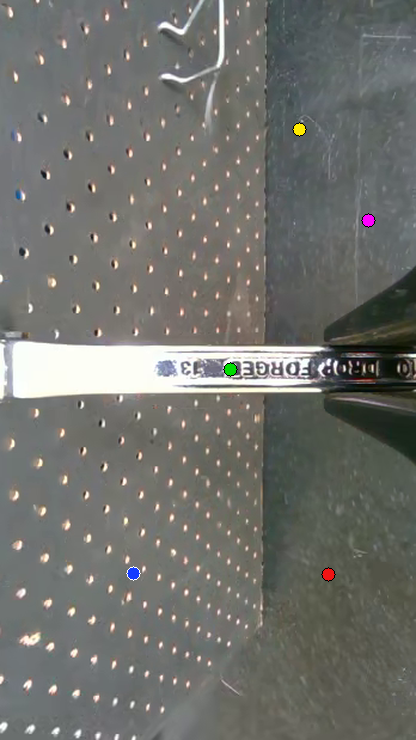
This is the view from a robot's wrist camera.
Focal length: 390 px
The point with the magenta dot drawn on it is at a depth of 11.5 inches.
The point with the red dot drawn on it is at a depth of 13.1 inches.
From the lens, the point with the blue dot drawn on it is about 9.7 inches away.
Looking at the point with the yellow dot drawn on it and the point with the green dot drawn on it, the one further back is the point with the yellow dot drawn on it.
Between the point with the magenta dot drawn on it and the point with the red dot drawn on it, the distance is 11.5 inches.
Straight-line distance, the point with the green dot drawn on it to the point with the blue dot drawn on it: 8.5 inches.
